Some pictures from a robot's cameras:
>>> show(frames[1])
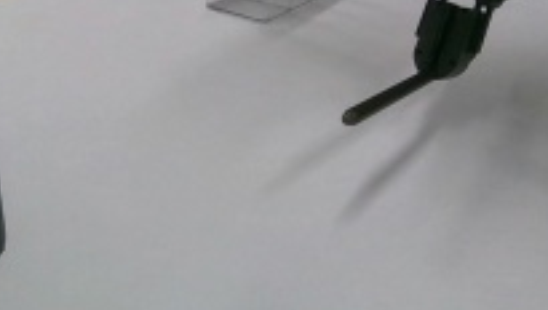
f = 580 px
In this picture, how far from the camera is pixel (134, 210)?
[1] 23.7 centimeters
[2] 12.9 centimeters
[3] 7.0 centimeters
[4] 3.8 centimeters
1

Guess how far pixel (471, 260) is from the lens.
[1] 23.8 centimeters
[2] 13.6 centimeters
1

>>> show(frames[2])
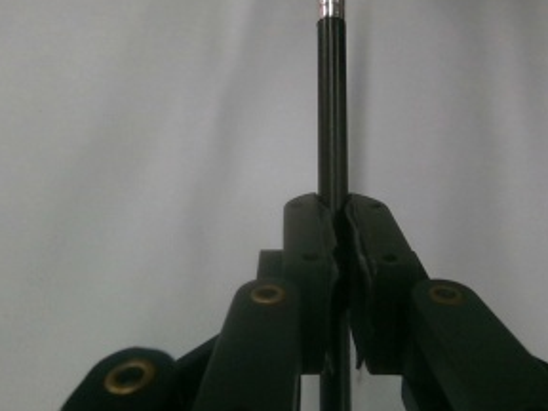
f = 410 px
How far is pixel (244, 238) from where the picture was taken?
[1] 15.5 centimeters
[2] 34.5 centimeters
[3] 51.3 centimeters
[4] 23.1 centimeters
1

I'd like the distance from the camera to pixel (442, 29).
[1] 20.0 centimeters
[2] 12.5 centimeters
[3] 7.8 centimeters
1

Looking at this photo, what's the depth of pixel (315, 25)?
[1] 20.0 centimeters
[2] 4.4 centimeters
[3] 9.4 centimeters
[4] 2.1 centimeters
1

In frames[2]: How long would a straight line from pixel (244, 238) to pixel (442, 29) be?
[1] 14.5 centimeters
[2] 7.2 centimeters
1

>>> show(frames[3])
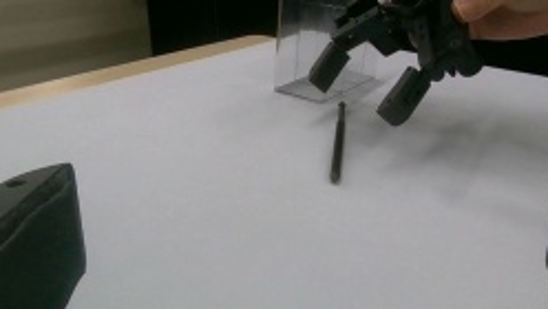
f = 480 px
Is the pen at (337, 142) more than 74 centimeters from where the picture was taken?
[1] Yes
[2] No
2

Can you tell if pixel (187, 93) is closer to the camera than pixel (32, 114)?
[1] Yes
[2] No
2

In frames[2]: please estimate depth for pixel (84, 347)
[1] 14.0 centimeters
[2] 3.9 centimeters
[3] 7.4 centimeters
1

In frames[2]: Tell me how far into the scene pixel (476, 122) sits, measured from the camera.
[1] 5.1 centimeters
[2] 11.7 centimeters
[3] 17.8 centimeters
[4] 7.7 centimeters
3

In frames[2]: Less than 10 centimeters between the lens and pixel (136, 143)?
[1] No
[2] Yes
1

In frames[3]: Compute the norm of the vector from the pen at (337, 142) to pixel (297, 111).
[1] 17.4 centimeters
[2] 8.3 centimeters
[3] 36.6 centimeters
2

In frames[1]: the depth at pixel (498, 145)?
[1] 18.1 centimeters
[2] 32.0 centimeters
2

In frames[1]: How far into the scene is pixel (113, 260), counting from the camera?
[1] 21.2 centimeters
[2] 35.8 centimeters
1

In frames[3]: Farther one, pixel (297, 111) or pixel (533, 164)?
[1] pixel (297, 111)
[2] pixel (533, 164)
1

